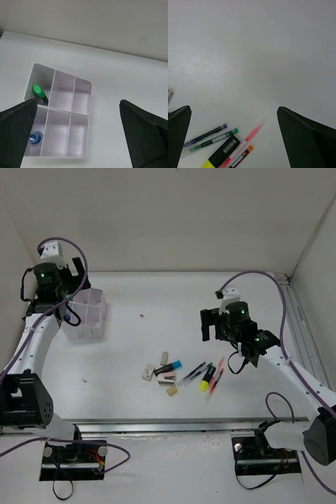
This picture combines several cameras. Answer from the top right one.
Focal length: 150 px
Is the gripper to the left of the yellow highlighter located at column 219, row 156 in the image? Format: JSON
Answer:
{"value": false}
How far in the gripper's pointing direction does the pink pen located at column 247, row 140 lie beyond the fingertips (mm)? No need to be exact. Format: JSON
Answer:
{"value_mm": 42}
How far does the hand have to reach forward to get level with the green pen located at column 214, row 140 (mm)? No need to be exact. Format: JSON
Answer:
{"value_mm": 41}
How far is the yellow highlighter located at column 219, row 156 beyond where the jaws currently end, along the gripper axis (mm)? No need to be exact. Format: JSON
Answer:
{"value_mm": 10}
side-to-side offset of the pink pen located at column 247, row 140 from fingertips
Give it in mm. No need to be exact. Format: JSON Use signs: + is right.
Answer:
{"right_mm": 31}
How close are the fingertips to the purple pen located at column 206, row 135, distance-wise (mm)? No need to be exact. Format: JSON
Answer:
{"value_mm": 195}
